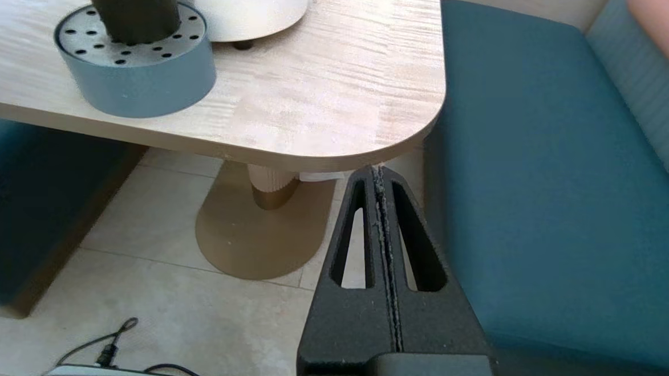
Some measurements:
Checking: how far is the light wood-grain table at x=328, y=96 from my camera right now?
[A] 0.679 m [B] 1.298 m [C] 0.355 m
[C] 0.355 m
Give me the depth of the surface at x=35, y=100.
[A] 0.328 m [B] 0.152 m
[A] 0.328 m
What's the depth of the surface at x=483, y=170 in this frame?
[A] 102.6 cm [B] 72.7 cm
[B] 72.7 cm
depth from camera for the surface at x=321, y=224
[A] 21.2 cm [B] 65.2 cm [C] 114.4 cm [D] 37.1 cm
[C] 114.4 cm
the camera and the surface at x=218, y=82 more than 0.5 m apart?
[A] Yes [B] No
[B] No
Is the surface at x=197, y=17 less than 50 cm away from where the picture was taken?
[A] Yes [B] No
[A] Yes
